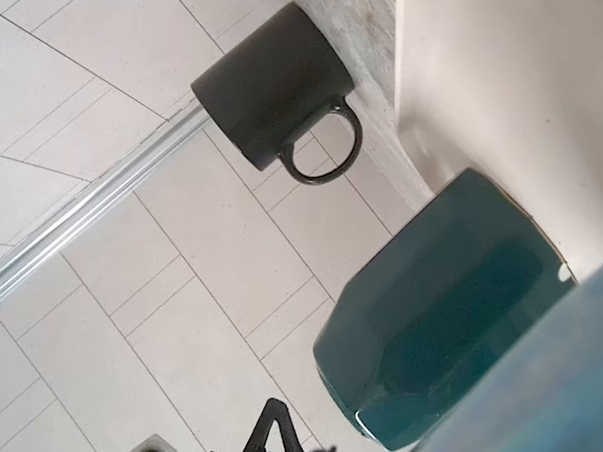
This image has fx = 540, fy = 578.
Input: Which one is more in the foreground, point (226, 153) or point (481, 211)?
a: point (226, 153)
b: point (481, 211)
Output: b
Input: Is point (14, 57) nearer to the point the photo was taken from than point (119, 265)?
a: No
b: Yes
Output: b
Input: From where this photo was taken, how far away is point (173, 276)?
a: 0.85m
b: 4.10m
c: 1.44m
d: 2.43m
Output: a
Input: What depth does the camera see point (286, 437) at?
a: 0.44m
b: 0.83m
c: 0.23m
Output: a
